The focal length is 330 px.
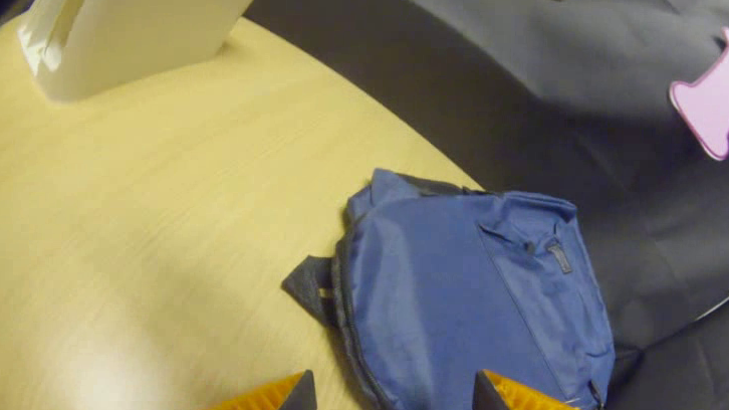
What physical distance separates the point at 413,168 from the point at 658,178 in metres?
0.41

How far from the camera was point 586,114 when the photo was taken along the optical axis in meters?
0.40

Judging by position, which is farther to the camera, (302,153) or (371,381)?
(302,153)

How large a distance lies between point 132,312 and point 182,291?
0.04 m

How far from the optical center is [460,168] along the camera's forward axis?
1.814 ft

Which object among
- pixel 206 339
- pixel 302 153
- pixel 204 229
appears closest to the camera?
pixel 206 339

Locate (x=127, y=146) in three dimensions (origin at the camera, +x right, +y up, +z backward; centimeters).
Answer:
(-19.8, 6.7, -22.2)

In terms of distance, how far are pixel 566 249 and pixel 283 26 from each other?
2.112ft

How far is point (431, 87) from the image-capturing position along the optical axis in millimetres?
496

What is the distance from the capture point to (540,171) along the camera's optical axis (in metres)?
0.48

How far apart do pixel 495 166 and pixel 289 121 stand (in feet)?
1.11

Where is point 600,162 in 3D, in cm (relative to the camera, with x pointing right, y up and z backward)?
(36.6, 9.6, -42.7)

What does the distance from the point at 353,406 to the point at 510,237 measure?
274 millimetres

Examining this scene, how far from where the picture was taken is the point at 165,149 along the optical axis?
244mm

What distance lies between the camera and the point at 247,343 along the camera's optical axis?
0.578 feet

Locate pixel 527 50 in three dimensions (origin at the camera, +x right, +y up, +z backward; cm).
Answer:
(22.6, 27.1, -40.0)

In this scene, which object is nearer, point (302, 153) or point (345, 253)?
point (345, 253)

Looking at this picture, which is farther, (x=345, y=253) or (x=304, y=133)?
(x=304, y=133)

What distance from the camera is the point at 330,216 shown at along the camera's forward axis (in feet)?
0.97

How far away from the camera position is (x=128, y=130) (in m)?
0.23

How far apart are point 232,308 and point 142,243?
0.08m

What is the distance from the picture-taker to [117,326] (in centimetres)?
13.7

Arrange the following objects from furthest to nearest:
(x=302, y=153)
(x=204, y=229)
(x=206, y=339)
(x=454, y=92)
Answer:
(x=454, y=92), (x=302, y=153), (x=204, y=229), (x=206, y=339)
